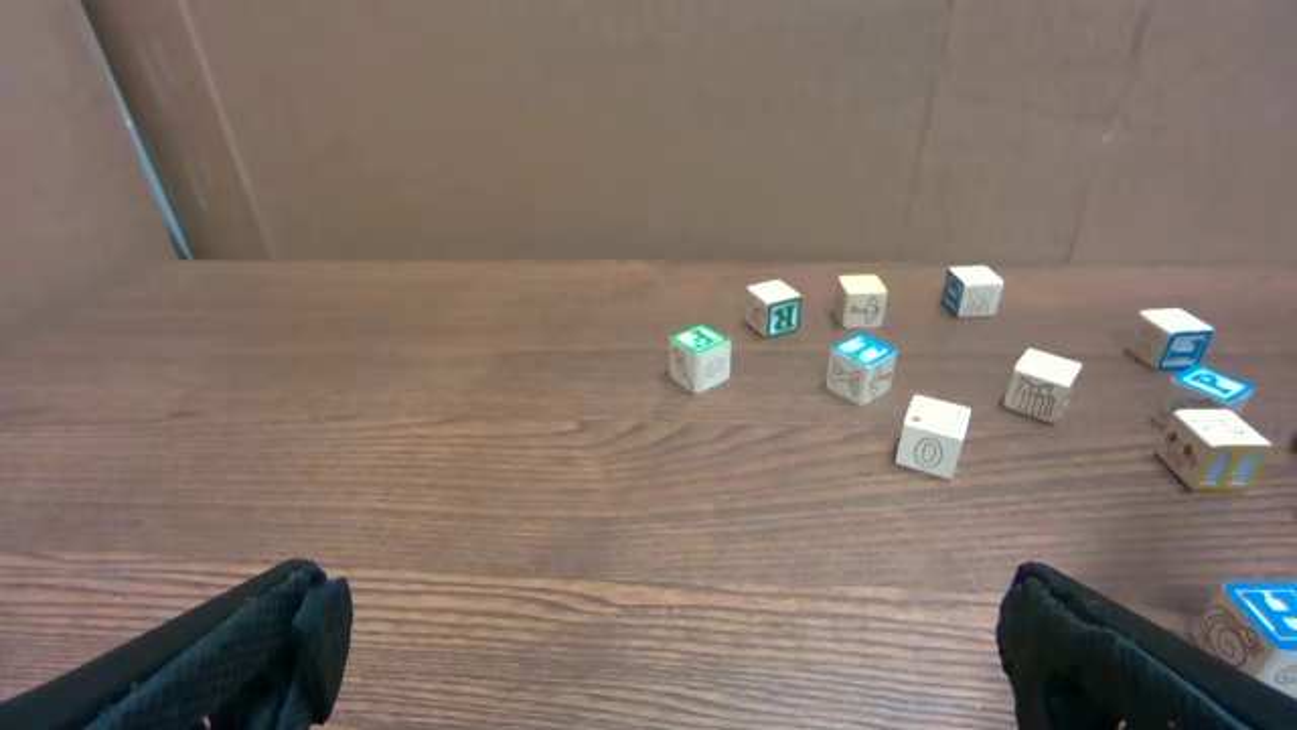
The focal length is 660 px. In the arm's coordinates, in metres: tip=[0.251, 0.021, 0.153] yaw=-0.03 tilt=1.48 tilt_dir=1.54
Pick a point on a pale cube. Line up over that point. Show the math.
Pale cube: pixel (935, 428)
Going straight down, the gripper lands: below the image
Offset right in the image ≈ 0.146 m
Offset up in the image ≈ 0.211 m
Image right, in the arm's axes = (cos(yaw), sin(yaw)) = (cos(-0.03), sin(-0.03)) = (1.000, -0.030)
Image up, in the arm's axes = (-sin(yaw), cos(yaw)) = (0.030, 1.000)
Move = offset right * image right + offset up * image up = 0.146 * (1.000, -0.030) + 0.211 * (0.030, 1.000) = (0.152, 0.207) m
Goal = tip + move = (0.251, 0.021) + (0.152, 0.207) = (0.403, 0.228) m
Distance to move = sqrt(0.152^2 + 0.207^2) = 0.257 m
Lined up to begin with (within 0.02 m)? 0.257 >= 0.02, so no
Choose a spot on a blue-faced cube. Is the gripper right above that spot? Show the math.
Blue-faced cube: pixel (862, 355)
Going straight down, the gripper lands: below the image
Offset right in the image ≈ 0.127 m
Offset up in the image ≈ 0.284 m
Image right, in the arm's axes = (cos(yaw), sin(yaw)) = (cos(-0.03), sin(-0.03)) = (1.000, -0.030)
Image up, in the arm's axes = (-sin(yaw), cos(yaw)) = (0.030, 1.000)
Move = offset right * image right + offset up * image up = 0.127 * (1.000, -0.030) + 0.284 * (0.030, 1.000) = (0.136, 0.280) m
Goal = tip + move = (0.251, 0.021) + (0.136, 0.280) = (0.387, 0.301) m
Distance to move = sqrt(0.136^2 + 0.280^2) = 0.311 m
Lined up (within 0.02 m)? 0.311 >= 0.02, so no
